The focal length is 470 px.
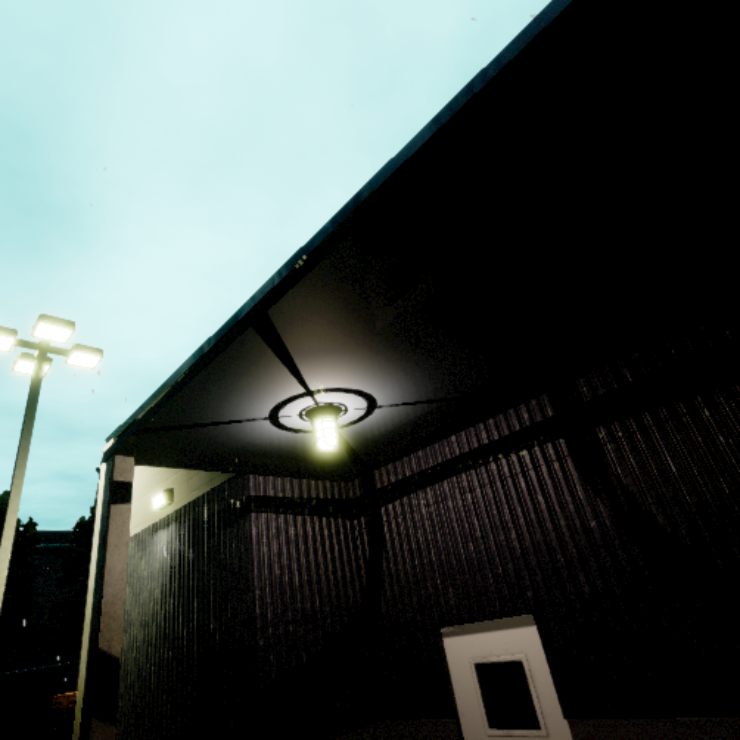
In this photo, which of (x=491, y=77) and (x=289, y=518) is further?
(x=289, y=518)

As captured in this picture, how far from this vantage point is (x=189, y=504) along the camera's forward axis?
806 centimetres

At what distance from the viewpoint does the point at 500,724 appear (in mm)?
5719

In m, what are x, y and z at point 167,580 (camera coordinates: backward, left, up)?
(-8.03, 3.47, -3.59)

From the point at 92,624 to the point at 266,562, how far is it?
88.2 inches

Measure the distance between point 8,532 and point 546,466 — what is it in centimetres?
981

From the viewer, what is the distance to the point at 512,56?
16.0ft

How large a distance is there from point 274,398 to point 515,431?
3256 mm

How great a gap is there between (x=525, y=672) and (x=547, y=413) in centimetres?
307

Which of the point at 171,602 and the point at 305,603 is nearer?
the point at 305,603

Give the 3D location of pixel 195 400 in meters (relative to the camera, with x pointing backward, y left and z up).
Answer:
(-4.60, 1.72, -0.30)

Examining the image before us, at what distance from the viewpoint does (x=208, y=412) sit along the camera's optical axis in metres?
4.88

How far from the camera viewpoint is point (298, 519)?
7209mm

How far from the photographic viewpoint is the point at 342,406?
5.34 meters

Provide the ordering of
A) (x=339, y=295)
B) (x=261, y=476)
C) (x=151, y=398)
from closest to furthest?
(x=339, y=295) < (x=261, y=476) < (x=151, y=398)

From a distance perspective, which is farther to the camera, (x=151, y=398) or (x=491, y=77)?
(x=151, y=398)

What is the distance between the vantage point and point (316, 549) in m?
7.20

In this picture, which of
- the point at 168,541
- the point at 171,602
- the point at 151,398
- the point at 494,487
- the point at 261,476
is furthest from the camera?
the point at 151,398

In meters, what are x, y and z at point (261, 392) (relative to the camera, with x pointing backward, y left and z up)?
(-4.71, 1.09, -0.23)

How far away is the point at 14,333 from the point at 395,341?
33.3ft

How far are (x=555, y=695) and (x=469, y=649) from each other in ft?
3.70

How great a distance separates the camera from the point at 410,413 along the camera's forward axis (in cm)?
589

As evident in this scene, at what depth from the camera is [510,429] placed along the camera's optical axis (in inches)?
249
